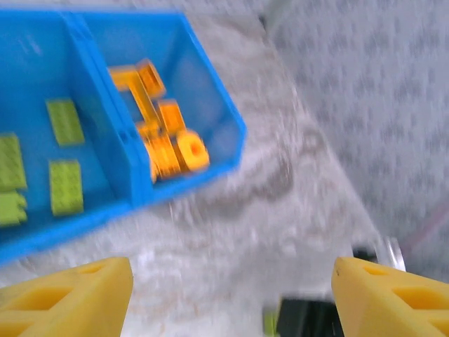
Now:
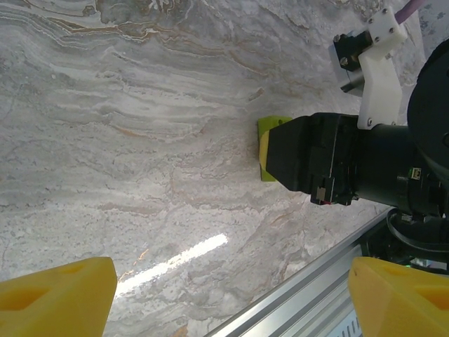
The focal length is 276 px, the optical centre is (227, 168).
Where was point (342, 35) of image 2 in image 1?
moved
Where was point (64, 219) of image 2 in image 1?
out of view
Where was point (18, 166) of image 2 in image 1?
out of view
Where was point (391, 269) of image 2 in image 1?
on the gripper
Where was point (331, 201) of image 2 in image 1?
moved
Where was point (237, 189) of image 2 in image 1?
out of view
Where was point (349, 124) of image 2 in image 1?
moved
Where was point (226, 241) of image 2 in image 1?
out of view
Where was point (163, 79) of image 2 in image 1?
out of view
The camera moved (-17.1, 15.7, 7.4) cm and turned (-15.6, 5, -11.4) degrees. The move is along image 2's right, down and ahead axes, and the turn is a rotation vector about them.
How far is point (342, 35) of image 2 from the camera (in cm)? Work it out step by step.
Same point in image 1: it moved, so can't triangulate
Depth ≈ 20.1 cm
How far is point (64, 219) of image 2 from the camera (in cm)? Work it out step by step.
Same point in image 1: out of view, so can't triangulate
Depth ≈ 18.1 cm
